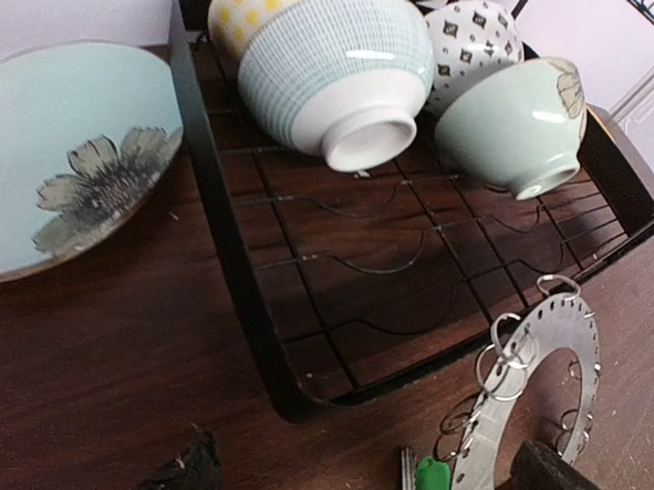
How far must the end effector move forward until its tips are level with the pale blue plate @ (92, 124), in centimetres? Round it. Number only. 13
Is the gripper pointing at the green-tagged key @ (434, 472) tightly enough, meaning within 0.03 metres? No.
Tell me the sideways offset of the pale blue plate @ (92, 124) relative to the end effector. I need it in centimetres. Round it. left 17
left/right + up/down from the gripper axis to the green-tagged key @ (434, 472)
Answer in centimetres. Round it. right 3; down 6
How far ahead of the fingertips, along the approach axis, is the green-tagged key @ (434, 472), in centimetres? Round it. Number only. 4
